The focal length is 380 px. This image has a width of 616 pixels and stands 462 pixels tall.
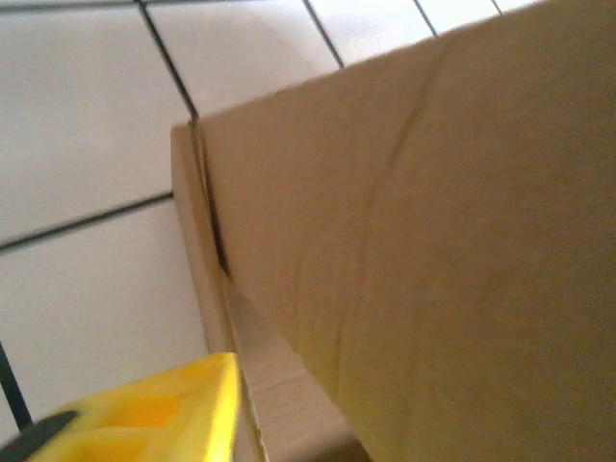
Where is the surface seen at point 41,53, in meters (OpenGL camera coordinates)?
(-0.112, 0.076, -0.160)

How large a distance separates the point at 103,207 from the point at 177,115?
0.055 meters

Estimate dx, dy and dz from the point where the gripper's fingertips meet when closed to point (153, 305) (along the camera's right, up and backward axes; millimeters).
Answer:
(-61, 6, -54)

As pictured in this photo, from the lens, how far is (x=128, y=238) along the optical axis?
0.496 feet

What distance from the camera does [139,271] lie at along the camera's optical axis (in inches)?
5.87

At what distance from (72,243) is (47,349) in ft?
0.126

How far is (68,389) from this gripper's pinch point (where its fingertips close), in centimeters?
9.2

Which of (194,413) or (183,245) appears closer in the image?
(194,413)

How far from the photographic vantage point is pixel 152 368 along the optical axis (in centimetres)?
14.1

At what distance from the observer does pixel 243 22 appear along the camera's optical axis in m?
0.209

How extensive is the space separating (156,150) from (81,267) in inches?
2.29

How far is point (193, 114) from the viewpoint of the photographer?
0.591 feet

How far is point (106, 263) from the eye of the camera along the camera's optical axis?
0.145m

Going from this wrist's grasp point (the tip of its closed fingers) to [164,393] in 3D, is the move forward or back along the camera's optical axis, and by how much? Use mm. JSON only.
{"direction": "back", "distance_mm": 22}

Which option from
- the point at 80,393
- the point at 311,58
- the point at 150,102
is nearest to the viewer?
the point at 80,393

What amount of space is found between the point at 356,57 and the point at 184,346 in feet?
0.642

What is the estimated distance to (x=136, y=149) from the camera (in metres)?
0.163

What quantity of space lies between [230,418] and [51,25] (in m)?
0.182

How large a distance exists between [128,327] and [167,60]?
0.414 feet

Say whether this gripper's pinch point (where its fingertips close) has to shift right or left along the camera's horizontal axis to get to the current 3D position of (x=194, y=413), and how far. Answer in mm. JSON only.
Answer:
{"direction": "left", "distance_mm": 20}

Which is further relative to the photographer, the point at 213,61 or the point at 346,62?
the point at 346,62

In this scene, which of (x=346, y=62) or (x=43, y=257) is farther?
(x=346, y=62)

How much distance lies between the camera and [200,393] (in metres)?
0.071

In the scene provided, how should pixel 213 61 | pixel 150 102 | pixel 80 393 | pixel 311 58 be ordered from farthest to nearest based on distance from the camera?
pixel 311 58 > pixel 213 61 > pixel 150 102 > pixel 80 393

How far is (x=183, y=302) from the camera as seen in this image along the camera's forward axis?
0.152 m

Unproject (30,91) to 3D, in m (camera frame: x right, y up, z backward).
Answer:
(-0.112, 0.057, -0.153)

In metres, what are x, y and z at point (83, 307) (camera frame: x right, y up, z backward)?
(-0.081, -0.027, -0.138)
